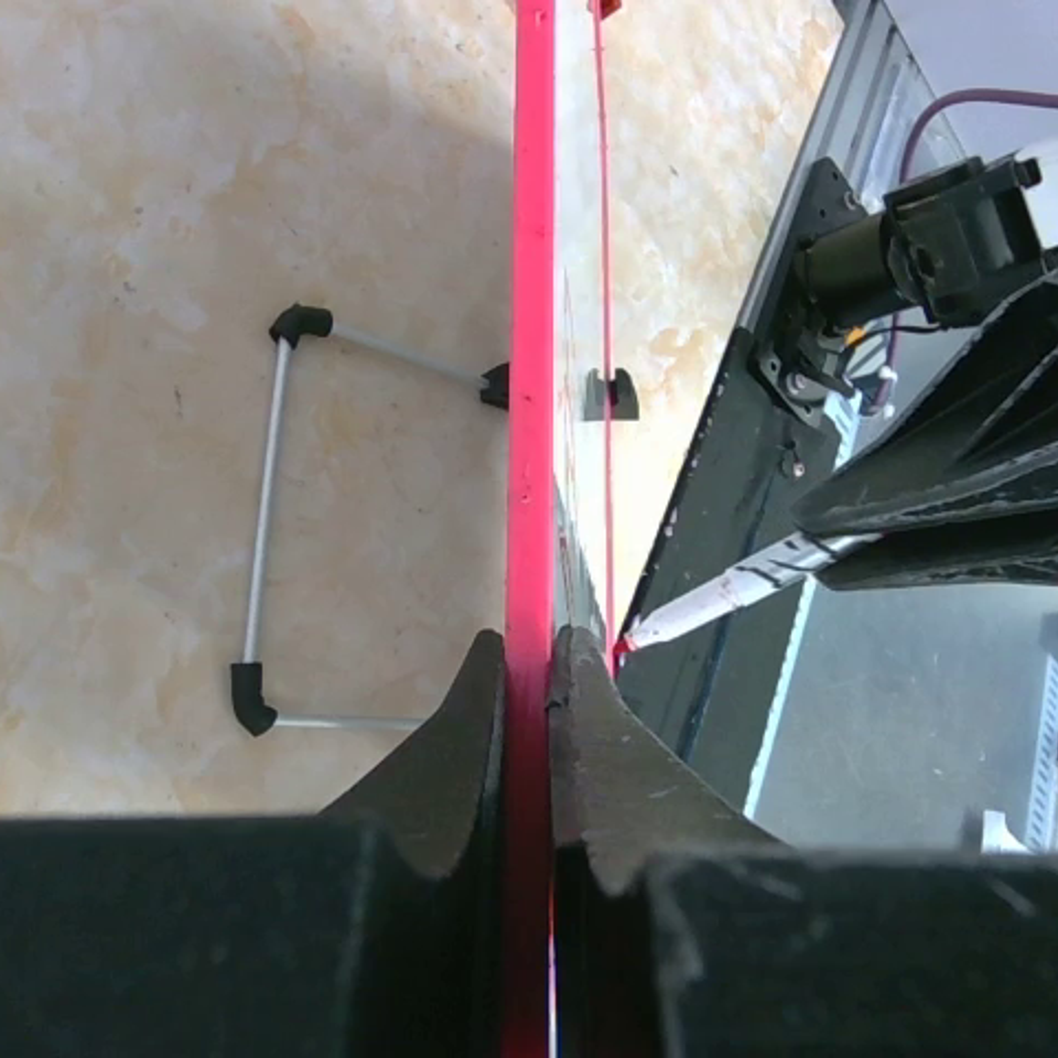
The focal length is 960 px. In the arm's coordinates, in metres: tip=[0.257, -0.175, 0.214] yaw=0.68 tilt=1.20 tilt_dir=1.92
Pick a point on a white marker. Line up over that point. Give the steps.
White marker: at (768, 571)
Spot straight below the gripper: (126, 690)
Gap right in the image: about 0.086 m
Gap up in the image: about 0.024 m
Image right, in the arm's axes = (cos(yaw), sin(yaw)) = (cos(0.68), sin(0.68)) = (0.778, 0.629)
Image up, in the arm's axes = (-sin(yaw), cos(yaw)) = (-0.629, 0.778)
Move = gap right * image right + gap up * image up = 0.086 * (0.778, 0.629) + 0.024 * (-0.629, 0.778) = (0.052, 0.073) m
New position = tip + move = (0.257, -0.175) + (0.052, 0.073) = (0.309, -0.102) m
Distance to move = sqrt(0.052^2 + 0.073^2) = 0.090 m
Lined up already (within 0.02 m)? 0.090 >= 0.02, so no
